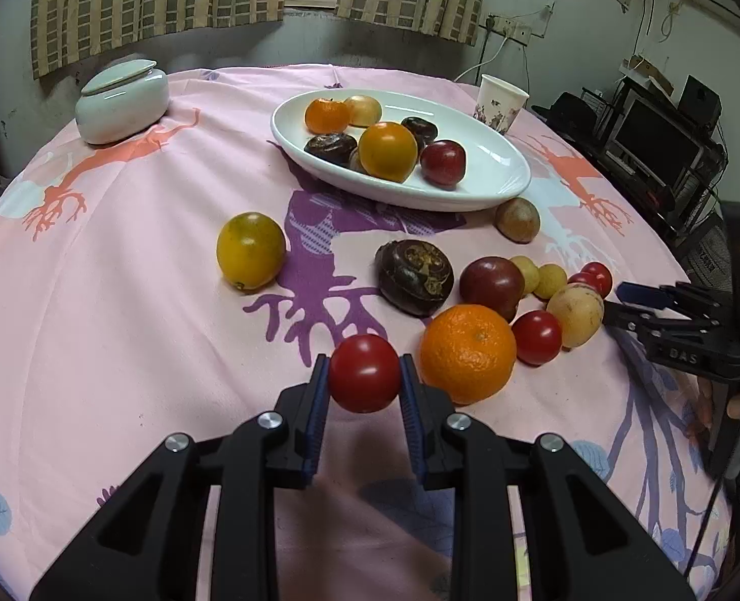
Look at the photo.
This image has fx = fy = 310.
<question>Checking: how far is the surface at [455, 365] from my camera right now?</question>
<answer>12.4 centimeters</answer>
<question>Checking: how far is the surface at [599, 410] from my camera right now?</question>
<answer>15.0 centimeters</answer>
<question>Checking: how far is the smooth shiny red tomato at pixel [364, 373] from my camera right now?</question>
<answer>10.5 centimeters</answer>
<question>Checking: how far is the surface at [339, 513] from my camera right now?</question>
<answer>10.4 centimeters</answer>
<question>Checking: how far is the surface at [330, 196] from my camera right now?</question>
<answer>22.3 centimeters</answer>
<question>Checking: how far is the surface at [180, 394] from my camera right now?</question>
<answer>12.0 centimeters</answer>
